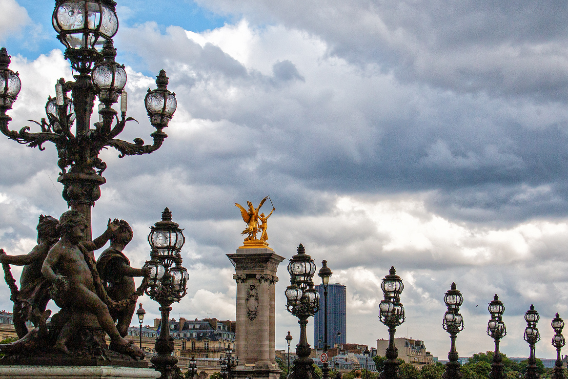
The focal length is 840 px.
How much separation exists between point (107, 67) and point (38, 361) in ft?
13.7

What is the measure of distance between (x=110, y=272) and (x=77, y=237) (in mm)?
1005

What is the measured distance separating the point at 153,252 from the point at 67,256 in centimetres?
734

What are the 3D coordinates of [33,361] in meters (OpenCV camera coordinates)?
(-2.69, 1.84, 8.95)

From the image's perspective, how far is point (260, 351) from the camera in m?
56.1

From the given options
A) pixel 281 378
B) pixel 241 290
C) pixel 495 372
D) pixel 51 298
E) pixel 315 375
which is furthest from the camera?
pixel 281 378

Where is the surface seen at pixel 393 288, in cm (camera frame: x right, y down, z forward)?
(310, 281, 2370)

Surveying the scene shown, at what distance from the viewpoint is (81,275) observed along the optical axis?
925 centimetres

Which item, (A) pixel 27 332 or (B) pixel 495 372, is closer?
(A) pixel 27 332

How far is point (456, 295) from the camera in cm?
2830

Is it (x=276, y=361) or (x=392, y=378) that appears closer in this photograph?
(x=392, y=378)

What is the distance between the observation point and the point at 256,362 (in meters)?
55.9

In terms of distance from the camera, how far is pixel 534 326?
38346mm

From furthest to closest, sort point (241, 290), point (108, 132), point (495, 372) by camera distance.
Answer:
point (241, 290)
point (495, 372)
point (108, 132)

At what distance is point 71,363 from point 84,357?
16 centimetres

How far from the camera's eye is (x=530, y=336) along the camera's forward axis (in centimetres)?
3824

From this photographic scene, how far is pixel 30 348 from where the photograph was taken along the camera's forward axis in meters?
9.04

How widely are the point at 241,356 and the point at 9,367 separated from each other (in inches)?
1896

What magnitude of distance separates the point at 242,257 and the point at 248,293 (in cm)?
255

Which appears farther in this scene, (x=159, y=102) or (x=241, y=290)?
(x=241, y=290)

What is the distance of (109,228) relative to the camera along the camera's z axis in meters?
10.3

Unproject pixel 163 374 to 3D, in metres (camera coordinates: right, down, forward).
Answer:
(-2.01, 3.08, 13.91)

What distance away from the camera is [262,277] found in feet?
188
